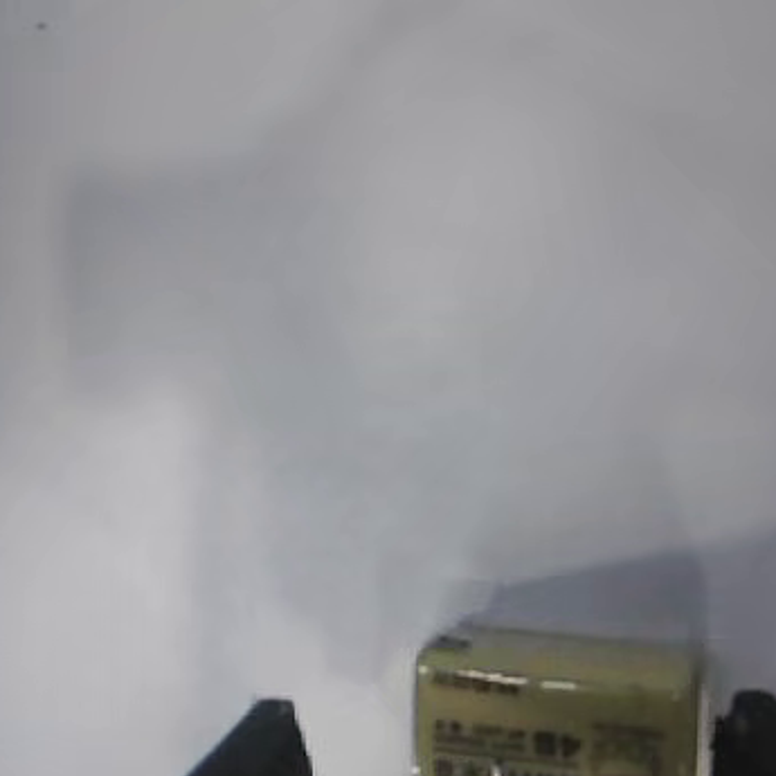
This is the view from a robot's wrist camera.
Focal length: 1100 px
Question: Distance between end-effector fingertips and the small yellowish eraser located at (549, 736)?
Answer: 1.2 centimetres

